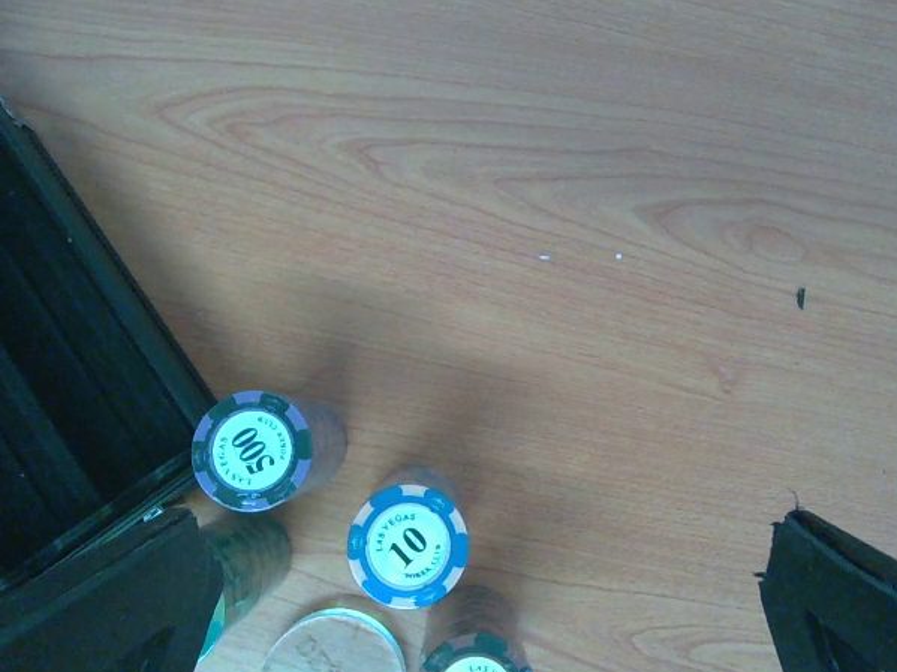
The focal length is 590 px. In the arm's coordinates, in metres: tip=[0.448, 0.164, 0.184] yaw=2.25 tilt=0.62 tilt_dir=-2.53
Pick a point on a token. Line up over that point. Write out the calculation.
Token: at (408, 544)
Going straight down, the gripper lands at: (470, 473)
Gap right in the picture: about -0.021 m
Gap up in the picture: about -0.019 m
Picture right, in the arm's axes = (cos(yaw), sin(yaw)) = (cos(2.25), sin(2.25)) = (-0.628, 0.778)
Picture up, in the arm's axes = (-sin(yaw), cos(yaw)) = (-0.778, -0.628)
Move = gap right * picture right + gap up * picture up = -0.021 * (-0.628, 0.778) + (-0.019) * (-0.778, -0.628) = (0.028, -0.004) m
Target = tip + move = (0.448, 0.164) + (0.028, -0.004) = (0.476, 0.160) m
Length of the move = sqrt(0.028^2 + (-0.004)^2) = 0.028 m
Lined up before moving (within 0.02 m)? 0.028 >= 0.02, so no
